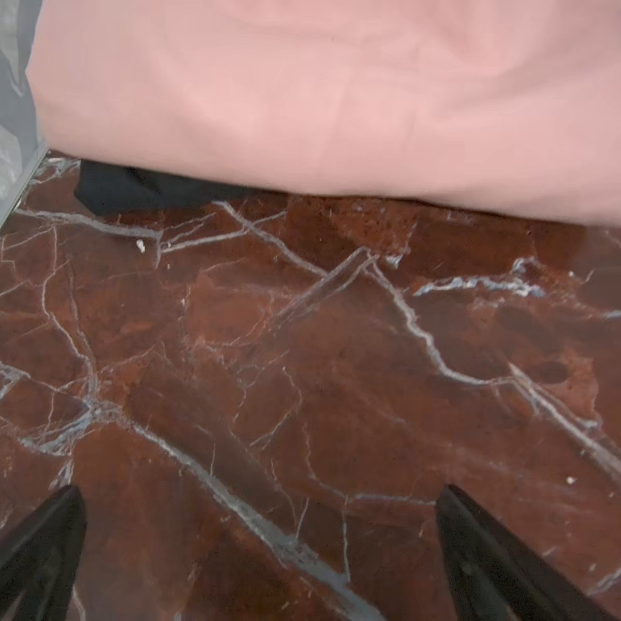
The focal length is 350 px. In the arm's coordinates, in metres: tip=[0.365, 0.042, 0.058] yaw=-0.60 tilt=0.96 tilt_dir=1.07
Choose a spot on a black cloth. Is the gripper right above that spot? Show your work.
Black cloth: at (134, 188)
Where the gripper would land: (278, 510)
Gap right in the image ≈ -0.069 m
Gap up in the image ≈ 0.140 m
Image right, in the arm's axes = (cos(yaw), sin(yaw)) = (cos(-0.60), sin(-0.60)) = (0.825, -0.565)
Image up, in the arm's axes = (-sin(yaw), cos(yaw)) = (0.565, 0.825)
Move = gap right × image right + gap up × image up = -0.069 × (0.825, -0.565) + 0.140 × (0.565, 0.825) = (0.022, 0.154) m
Target = tip + move = (0.365, 0.042) + (0.022, 0.154) = (0.387, 0.196) m
Length of the move = √(0.022² + 0.154²) = 0.156 m
Lined up (within 0.02 m)? 0.156 ≥ 0.02, so no
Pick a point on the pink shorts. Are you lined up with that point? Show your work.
Pink shorts: at (360, 107)
Where the gripper would land: (278, 510)
Gap right in the image ≈ 0.045 m
Gap up in the image ≈ 0.138 m
Image right, in the arm's axes = (cos(yaw), sin(yaw)) = (cos(-0.60), sin(-0.60)) = (0.825, -0.565)
Image up, in the arm's axes = (-sin(yaw), cos(yaw)) = (0.565, 0.825)
Move = gap right × image right + gap up × image up = 0.045 × (0.825, -0.565) + 0.138 × (0.565, 0.825) = (0.115, 0.088) m
Target = tip + move = (0.365, 0.042) + (0.115, 0.088) = (0.480, 0.130) m
Length of the move = √(0.115² + 0.088²) = 0.145 m
Lined up (within 0.02 m)? 0.145 ≥ 0.02, so no
